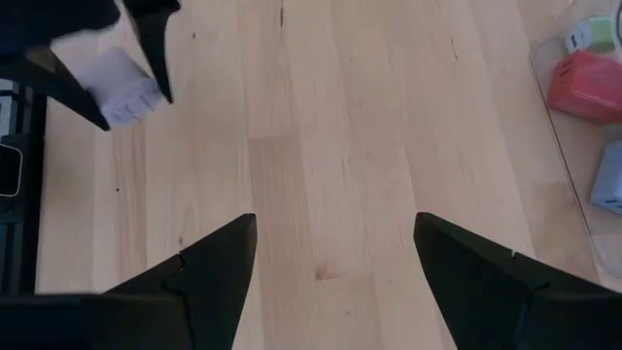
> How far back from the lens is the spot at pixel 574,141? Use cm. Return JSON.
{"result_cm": 28}
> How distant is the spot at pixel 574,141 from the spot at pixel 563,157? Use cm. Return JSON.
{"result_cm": 2}
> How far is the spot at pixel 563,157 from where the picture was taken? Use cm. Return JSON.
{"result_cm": 28}
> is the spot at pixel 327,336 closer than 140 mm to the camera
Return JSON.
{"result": false}
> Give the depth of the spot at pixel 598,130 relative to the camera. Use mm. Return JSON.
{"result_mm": 284}
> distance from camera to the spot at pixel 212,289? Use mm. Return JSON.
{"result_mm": 70}
